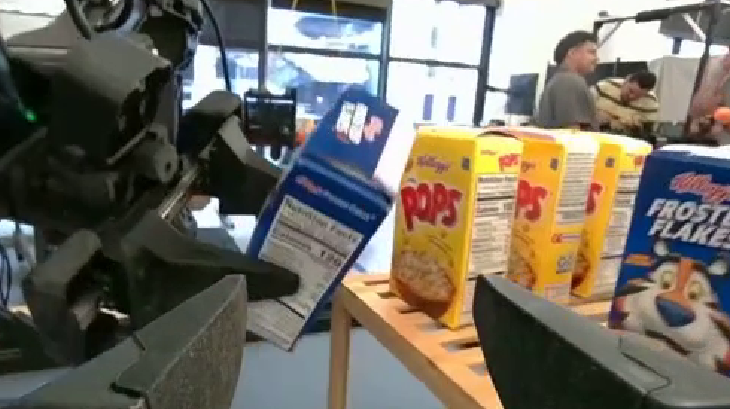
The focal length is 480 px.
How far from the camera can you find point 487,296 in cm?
10.0

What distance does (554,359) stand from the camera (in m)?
0.078

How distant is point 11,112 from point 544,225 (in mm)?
322

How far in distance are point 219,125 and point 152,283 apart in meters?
0.116

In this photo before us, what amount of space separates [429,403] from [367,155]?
40.0cm

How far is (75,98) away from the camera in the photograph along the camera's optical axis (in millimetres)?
205

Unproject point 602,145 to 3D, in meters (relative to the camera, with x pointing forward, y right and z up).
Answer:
(0.368, 0.173, 0.043)

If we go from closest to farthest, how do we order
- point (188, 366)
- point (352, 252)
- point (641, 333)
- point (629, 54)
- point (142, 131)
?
point (188, 366) → point (352, 252) → point (142, 131) → point (641, 333) → point (629, 54)

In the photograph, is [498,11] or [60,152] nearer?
[60,152]

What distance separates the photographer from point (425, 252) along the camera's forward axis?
0.332 meters

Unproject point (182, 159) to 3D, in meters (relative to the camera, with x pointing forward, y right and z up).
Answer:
(0.280, -0.109, 0.027)

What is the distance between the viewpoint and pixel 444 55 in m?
4.763

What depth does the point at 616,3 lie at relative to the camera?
13.962 feet

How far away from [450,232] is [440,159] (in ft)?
0.154

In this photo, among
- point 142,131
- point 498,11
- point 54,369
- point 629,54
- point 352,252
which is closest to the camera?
point 352,252

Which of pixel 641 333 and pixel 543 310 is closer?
pixel 543 310

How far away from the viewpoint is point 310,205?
19.4cm

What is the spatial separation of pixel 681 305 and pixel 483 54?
4975 millimetres

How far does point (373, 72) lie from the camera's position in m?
4.549

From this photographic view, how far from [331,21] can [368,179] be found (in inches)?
174.18

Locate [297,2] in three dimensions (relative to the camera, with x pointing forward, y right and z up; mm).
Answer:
(3968, -562, 1661)

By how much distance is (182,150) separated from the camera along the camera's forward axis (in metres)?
0.285
